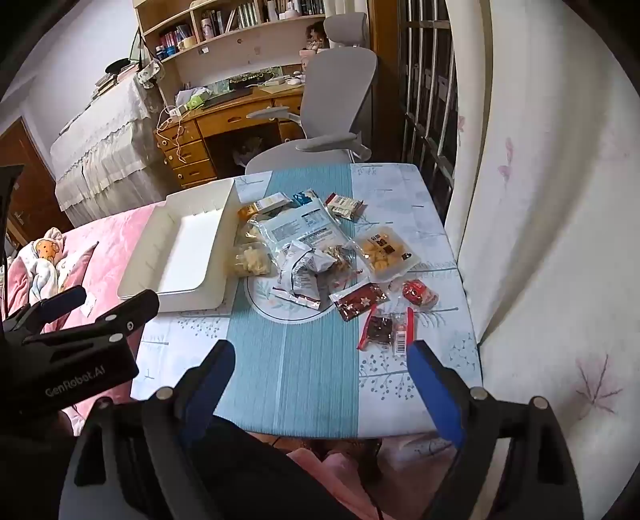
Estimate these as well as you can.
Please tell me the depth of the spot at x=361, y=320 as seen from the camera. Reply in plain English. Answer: That's 398 millimetres.
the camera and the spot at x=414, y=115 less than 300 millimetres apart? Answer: nope
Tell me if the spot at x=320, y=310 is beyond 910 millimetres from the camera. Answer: nope
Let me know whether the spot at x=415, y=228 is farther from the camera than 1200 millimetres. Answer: nope
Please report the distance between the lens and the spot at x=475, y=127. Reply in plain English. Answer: Roughly 235 millimetres.
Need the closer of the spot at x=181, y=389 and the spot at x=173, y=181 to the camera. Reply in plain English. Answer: Should be the spot at x=181, y=389.
